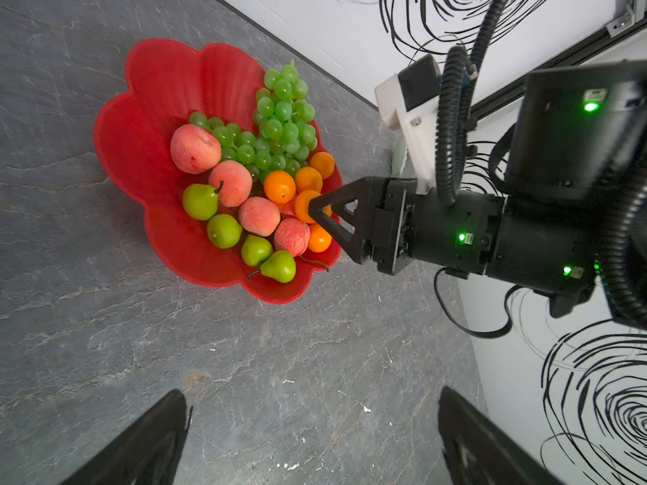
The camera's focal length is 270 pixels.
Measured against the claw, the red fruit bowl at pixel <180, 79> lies left.
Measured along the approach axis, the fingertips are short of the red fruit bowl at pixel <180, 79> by 23.1 centimetres.
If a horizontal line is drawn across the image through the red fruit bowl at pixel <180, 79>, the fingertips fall below it.
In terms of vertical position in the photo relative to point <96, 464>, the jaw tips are further up.
